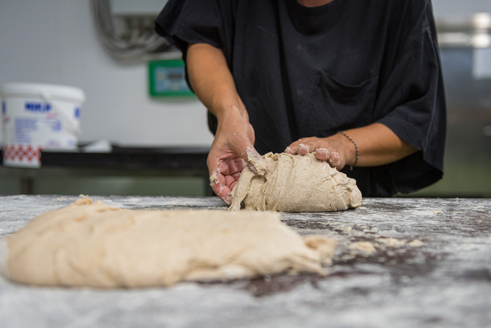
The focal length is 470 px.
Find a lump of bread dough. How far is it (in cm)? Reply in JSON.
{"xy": [296, 187], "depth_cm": 76.7}
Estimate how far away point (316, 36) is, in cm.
93.3
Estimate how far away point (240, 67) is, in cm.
96.5
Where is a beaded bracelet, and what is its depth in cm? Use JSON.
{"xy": [355, 147], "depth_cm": 84.8}
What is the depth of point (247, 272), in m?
0.501
